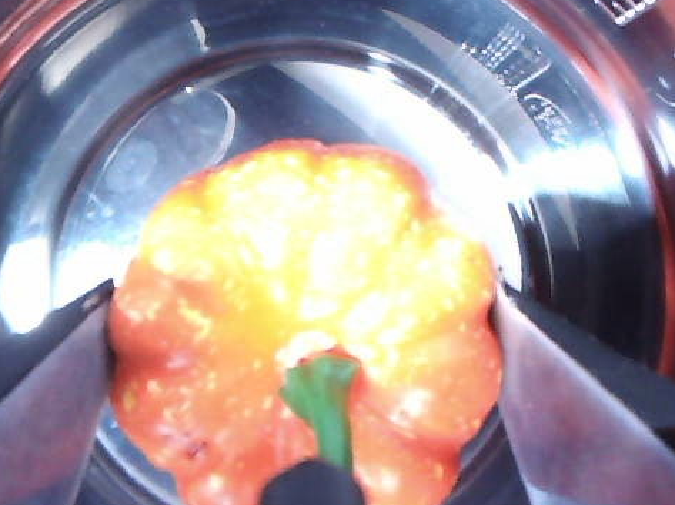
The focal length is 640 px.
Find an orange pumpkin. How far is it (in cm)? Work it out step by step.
Location: (306, 303)
Opposite edges: (114, 327), (490, 327)
Size in pixels = 490 - 114 = 376 px
Physical size ~ 6.7 cm
Depth = focal length * physical size / size in pixels = 640 * 6.7 / 376 = 11.4 cm
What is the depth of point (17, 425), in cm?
9.2
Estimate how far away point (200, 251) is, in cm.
11.2
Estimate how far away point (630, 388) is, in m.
0.090
